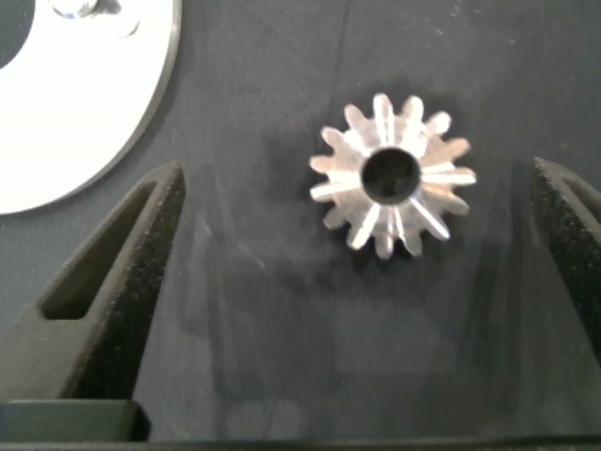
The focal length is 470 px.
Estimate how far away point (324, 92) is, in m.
0.14
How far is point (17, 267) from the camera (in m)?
0.16
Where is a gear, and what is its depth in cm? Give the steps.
Position in the image: (394, 176)
Opposite edges: (327, 176), (474, 176)
Size in pixels = 474 - 327 = 147 px
True size ~ 3.8 cm
Distance from the camera = focal length * true size / size in pixels = 470 * 3.8 / 147 = 12.1 cm
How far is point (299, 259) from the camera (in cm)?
15.0
